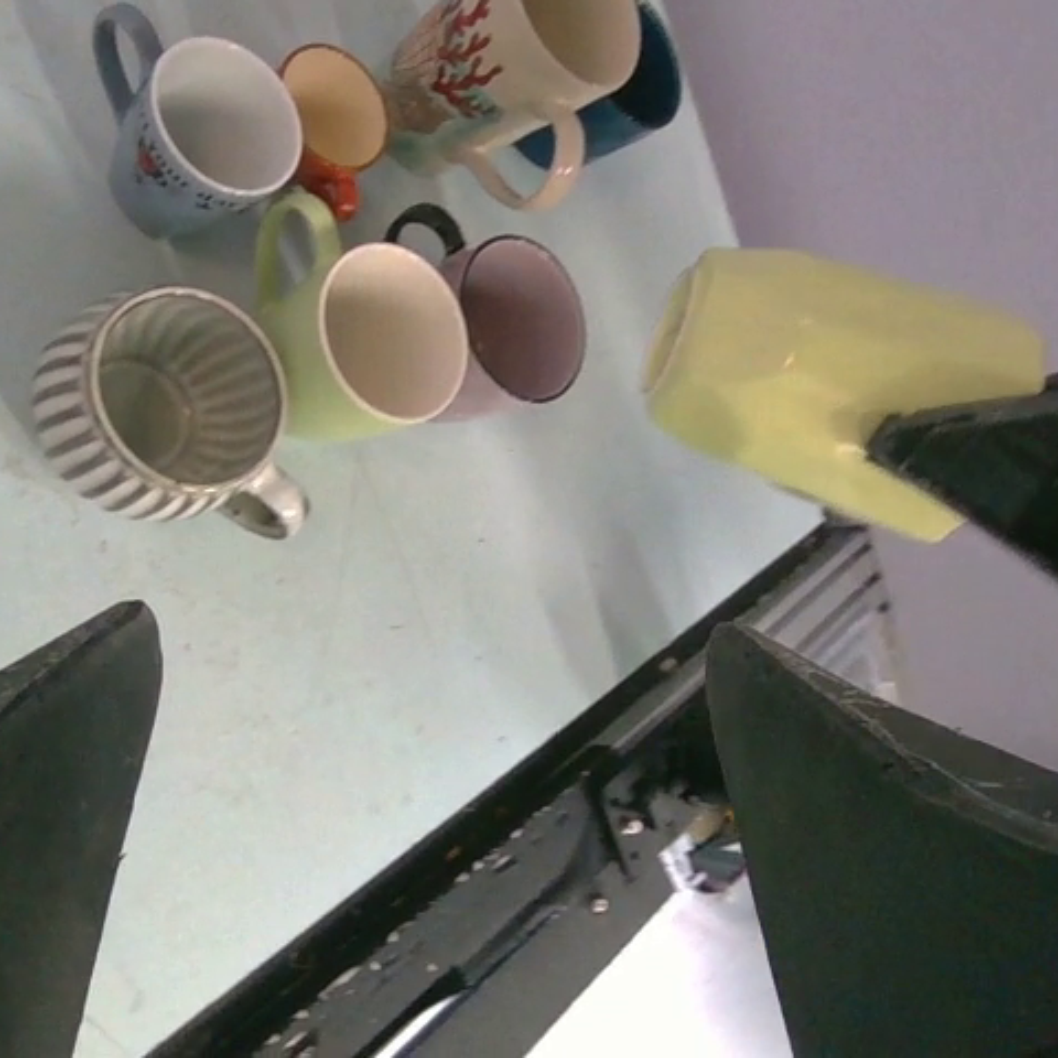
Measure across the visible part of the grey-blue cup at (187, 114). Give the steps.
Actual span: about 7.4 cm
Endpoints: (120, 122), (291, 103)
Span in the image = sqrt((291 - 120)^2 + (122 - 103)^2) = 172 px
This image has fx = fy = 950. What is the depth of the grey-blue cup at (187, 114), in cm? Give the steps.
Distance from the camera = focal length * actual span / span in the image = 950 * 7.4 / 172 = 40.9 cm
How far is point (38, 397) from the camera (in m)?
0.39
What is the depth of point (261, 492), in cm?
41.5
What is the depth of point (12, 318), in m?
0.42
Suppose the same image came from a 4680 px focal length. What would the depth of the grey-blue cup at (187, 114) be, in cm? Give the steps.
Distance from the camera = focal length * actual span / span in the image = 4680 * 7.4 / 172 = 201.3 cm
